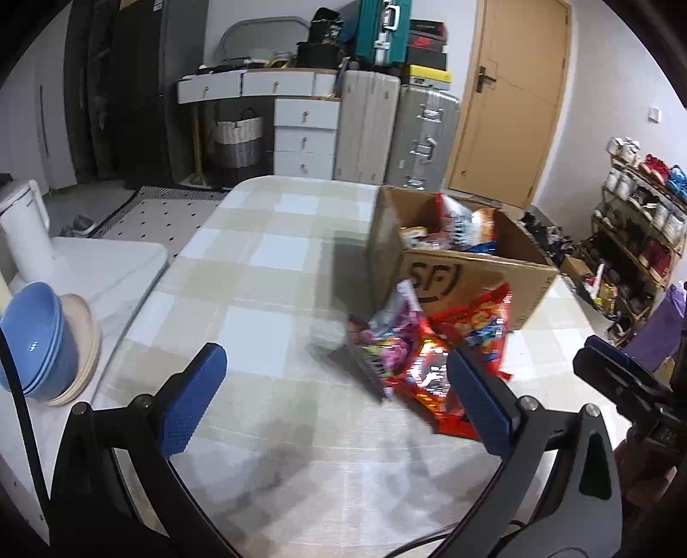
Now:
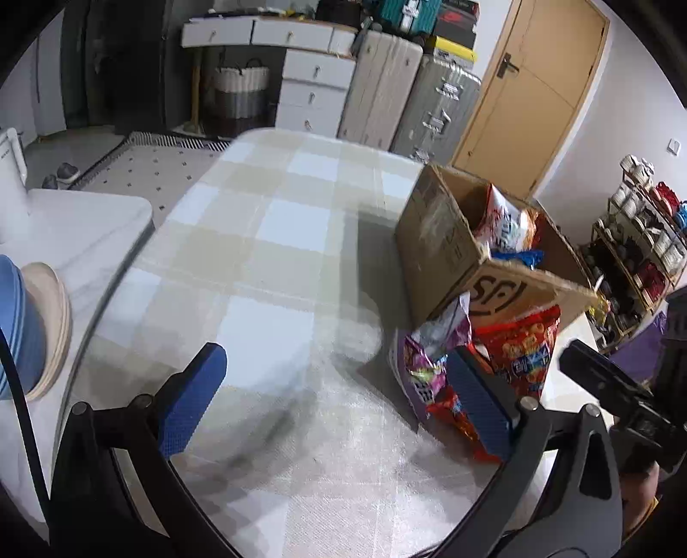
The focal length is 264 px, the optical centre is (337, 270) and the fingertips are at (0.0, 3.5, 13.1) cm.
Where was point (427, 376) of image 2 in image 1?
[376, 350]
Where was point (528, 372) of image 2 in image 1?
[481, 344]
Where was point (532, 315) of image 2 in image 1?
[482, 296]
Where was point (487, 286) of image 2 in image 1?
[422, 272]
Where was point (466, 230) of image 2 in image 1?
[397, 229]
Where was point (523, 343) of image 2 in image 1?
[472, 319]
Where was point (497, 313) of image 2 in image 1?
[446, 297]
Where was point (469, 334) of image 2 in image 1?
[411, 314]
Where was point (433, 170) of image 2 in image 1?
[383, 190]
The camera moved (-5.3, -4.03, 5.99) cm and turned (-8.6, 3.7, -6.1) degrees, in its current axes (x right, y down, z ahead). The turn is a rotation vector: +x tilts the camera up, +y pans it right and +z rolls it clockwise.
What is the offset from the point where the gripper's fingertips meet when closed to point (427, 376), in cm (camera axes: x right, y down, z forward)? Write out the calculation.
In image 1: (376, 350)
Lens distortion: too large to triangulate
Depth by eye ≈ 17.4 cm
Right of the camera ≈ 6.6 cm
Down from the camera ≈ 7.7 cm
From the fingertips = (right, down, depth) - fingertips = (6.6, 7.7, 17.4) - (0.0, 3.5, 13.1) = (6.6, 4.2, 4.3) cm
Between the fingers? no
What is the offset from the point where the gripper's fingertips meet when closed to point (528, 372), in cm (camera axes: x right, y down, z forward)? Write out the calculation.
In image 1: (481, 344)
Lens distortion: too large to triangulate
Depth by eye ≈ 17.8 cm
Right of the camera ≈ 17.2 cm
Down from the camera ≈ 9.2 cm
From the fingertips = (right, down, depth) - fingertips = (17.2, 9.2, 17.8) - (0.0, 3.5, 13.1) = (17.2, 5.7, 4.7) cm
Between the fingers? no
